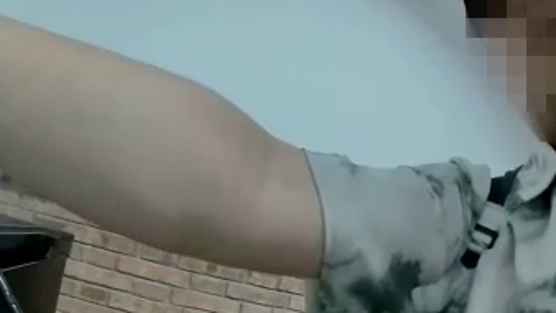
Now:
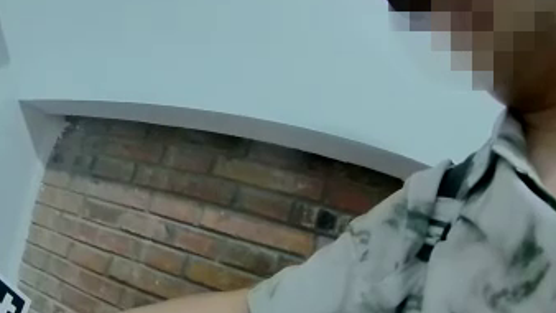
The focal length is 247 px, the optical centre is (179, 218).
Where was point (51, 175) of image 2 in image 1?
[1, 193]
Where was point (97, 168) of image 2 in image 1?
[44, 190]
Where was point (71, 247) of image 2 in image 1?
hidden
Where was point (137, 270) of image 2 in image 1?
[81, 267]
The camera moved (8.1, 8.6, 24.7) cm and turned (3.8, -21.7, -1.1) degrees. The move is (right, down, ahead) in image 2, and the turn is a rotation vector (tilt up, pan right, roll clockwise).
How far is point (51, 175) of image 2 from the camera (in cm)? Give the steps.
Same point in image 1: (1, 193)
Lens distortion: too large to triangulate
Depth ≈ 65.9 cm
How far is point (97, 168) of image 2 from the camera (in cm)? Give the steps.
Same point in image 1: (44, 190)
Lens distortion: too large to triangulate
Depth ≈ 61.8 cm
